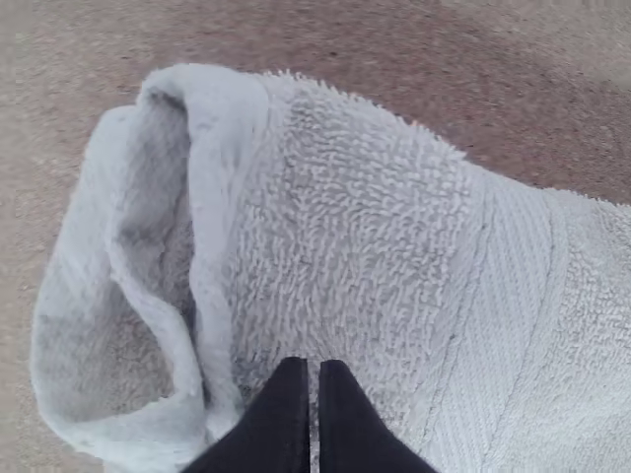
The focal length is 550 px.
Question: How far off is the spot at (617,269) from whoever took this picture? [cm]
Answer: approx. 13.1 cm

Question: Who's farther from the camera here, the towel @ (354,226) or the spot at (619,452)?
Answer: the spot at (619,452)

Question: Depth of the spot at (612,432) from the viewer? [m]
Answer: approx. 0.140 m

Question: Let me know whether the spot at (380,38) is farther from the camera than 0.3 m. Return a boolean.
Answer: false

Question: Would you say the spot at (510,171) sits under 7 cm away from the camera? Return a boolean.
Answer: false

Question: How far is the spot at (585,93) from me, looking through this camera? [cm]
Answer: approx. 13.9 cm

